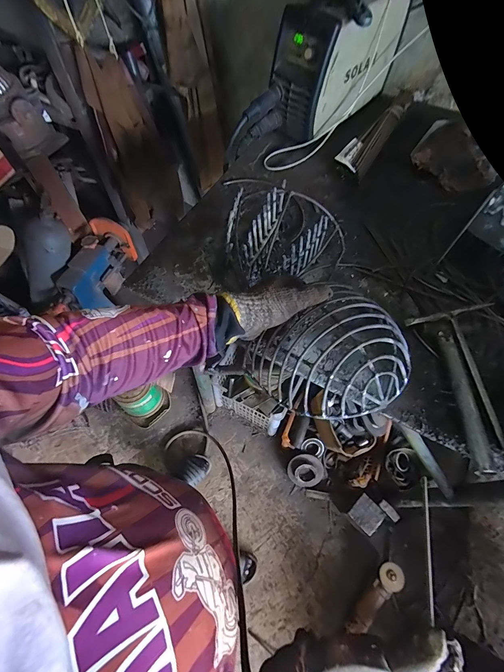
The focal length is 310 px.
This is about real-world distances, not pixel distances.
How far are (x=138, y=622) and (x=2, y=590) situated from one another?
0.440 feet

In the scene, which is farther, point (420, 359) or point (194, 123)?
point (194, 123)

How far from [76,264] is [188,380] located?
0.67m

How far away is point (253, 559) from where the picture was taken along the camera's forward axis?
107.9 cm

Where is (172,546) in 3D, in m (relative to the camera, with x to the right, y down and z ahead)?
(-0.073, 0.191, 0.267)

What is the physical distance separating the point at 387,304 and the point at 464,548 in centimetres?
108.2

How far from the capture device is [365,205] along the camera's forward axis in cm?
69.7

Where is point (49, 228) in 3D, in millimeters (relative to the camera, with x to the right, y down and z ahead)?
(-730, -384, 1081)

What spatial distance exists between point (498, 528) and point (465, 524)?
4.86 inches

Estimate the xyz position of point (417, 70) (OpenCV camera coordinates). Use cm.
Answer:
(44.0, -70.9, 86.9)

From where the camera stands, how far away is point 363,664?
9.67 inches

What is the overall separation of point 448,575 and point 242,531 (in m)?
0.72

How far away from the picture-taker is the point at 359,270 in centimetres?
61.5

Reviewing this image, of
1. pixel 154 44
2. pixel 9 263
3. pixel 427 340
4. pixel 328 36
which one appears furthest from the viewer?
pixel 9 263

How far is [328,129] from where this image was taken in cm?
77.0

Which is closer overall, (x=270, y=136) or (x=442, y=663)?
(x=442, y=663)

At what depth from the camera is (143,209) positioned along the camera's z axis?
3.717 feet

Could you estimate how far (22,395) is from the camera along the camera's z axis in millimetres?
225

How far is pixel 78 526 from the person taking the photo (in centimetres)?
21.4

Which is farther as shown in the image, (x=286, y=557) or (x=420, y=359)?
(x=286, y=557)

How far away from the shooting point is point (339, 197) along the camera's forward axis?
0.71 m

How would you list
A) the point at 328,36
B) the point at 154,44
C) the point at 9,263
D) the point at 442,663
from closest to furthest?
the point at 442,663 → the point at 328,36 → the point at 154,44 → the point at 9,263

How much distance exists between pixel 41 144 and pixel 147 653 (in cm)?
127.9
